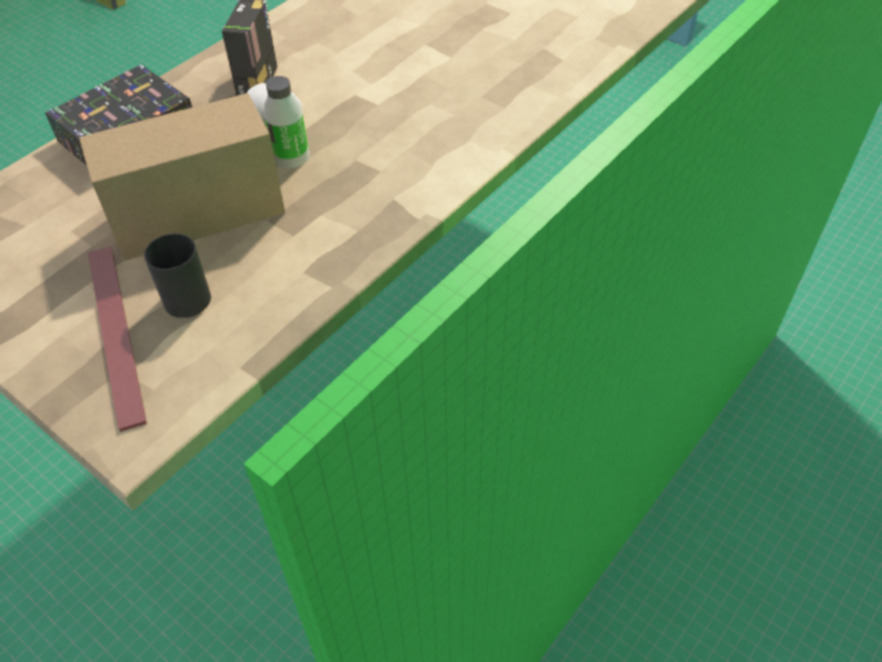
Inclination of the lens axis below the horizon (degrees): 51
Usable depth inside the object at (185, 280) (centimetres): 8
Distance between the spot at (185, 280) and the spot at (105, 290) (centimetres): 12
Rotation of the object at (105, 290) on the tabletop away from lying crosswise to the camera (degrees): 69
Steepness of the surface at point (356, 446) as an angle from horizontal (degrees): 90
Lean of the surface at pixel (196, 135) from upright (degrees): 90
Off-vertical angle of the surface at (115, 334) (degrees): 90
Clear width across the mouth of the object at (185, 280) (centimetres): 5
